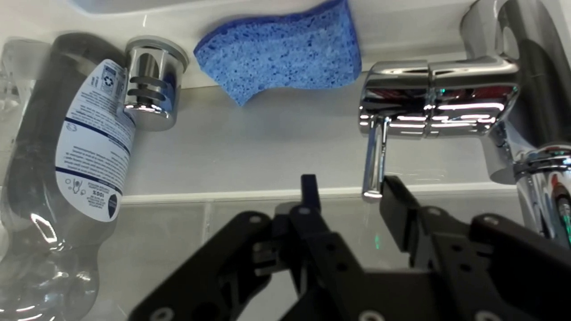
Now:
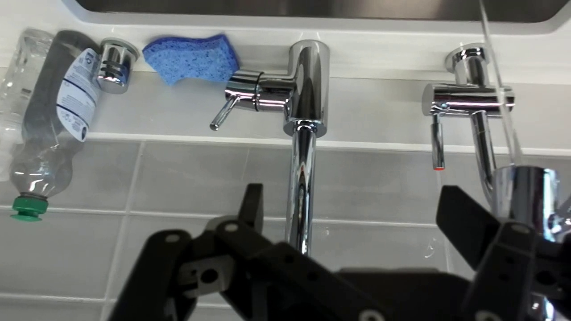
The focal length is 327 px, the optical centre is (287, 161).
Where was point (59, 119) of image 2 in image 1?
[63, 194]
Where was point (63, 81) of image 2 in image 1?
[65, 123]
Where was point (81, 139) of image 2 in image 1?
[108, 217]
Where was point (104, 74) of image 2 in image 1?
[135, 101]
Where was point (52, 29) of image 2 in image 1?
[47, 35]
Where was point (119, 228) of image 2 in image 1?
out of view
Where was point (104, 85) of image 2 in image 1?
[138, 119]
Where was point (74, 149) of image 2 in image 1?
[97, 239]
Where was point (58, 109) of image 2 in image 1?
[58, 175]
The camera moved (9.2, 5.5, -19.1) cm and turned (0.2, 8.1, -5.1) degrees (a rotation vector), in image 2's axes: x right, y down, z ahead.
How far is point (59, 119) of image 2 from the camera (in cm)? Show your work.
In image 1: (63, 194)
Lens distortion: small
Without the rotation = (63, 194) rotated by (-0.2, -8.1, 5.1) degrees = (-15, 174)
Parallax in x = -15 − 59 = -74 px
Pixels from centre = -15 − 287 = -302 px
Depth = (focal length × move right − pixels from centre × move ahead) / parallax = (327 × 9.2 − (-302) × (-19.1)) / (-74) = (3008.4 − 5768.2) / (-74) = -2759.8 / (-74) = 37.3 cm
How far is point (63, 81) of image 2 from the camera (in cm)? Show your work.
In image 1: (65, 123)
Lens distortion: small
Without the rotation = (65, 123) rotated by (-0.2, -8.1, 5.1) degrees = (-5, 96)
Parallax in x = -5 − 63 = -68 px
Pixels from centre = -5 − 287 = -292 px
Depth = (focal length × move right − pixels from centre × move ahead) / parallax = (327 × 9.2 − (-292) × (-19.1)) / (-68) = (3008.4 − 5577.2) / (-68) = -2568.8 / (-68) = 37.8 cm
